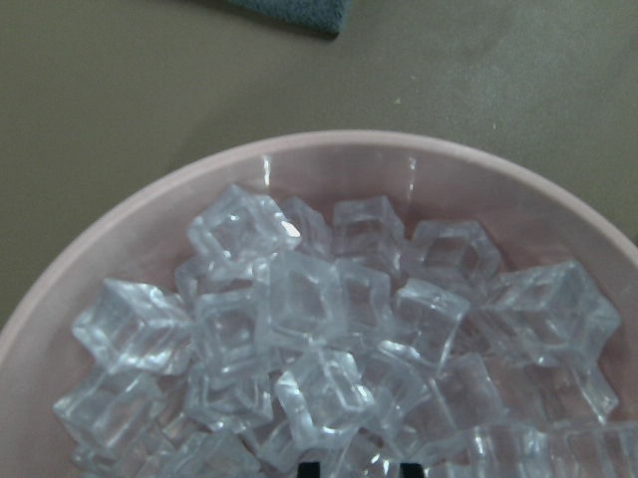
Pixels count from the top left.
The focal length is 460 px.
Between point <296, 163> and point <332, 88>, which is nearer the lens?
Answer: point <296, 163>
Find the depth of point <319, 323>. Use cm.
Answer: 14.0
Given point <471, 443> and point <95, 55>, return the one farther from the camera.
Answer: point <95, 55>
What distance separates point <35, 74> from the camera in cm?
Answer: 21.4
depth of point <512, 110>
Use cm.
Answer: 21.6
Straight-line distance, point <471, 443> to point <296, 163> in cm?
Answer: 11.0
